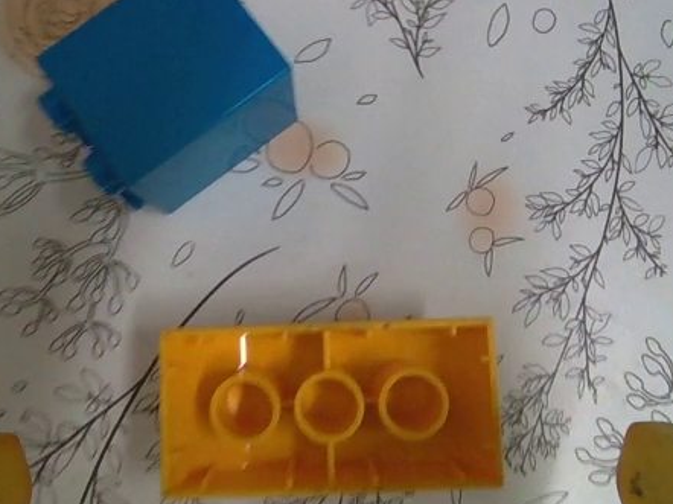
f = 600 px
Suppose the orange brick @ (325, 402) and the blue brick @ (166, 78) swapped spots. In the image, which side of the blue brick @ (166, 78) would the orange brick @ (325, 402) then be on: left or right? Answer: left
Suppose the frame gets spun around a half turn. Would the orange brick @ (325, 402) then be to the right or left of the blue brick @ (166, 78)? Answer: left
